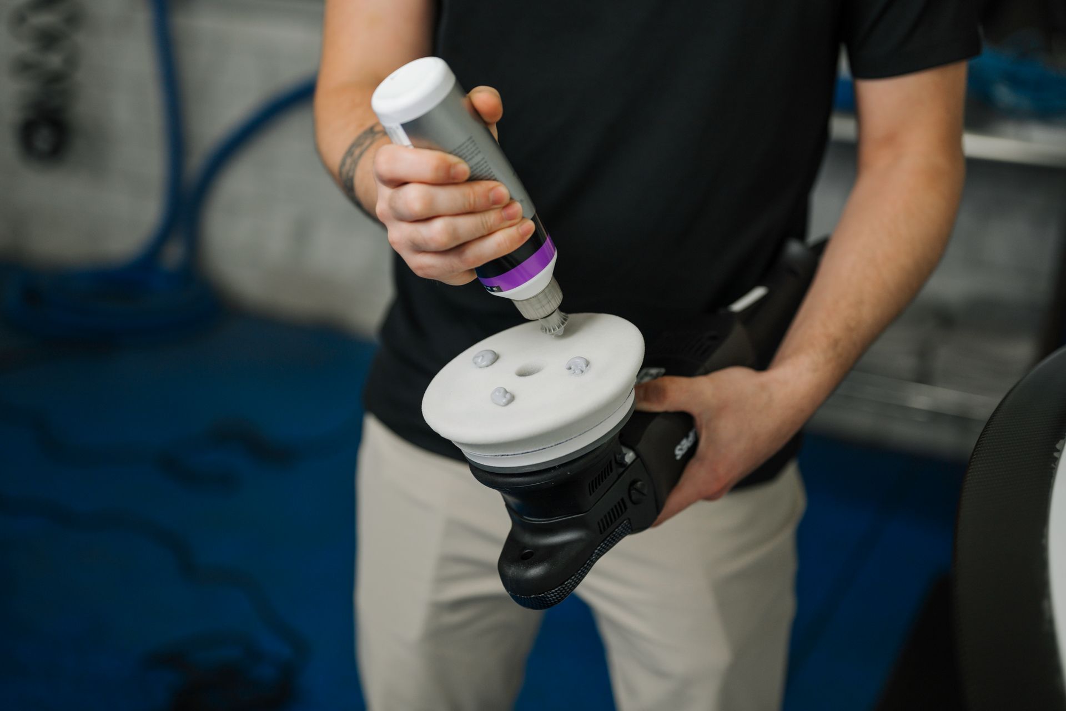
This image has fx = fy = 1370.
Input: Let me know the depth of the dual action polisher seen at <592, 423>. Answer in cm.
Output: about 91.0 centimeters
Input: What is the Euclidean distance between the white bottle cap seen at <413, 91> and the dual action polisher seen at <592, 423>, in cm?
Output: about 24.8 centimeters
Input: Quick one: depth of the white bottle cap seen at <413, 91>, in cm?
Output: about 82.8 centimeters
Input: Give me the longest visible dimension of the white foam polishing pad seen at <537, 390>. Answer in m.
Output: about 0.149 meters
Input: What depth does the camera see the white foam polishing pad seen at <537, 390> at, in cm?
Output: about 91.4 centimeters
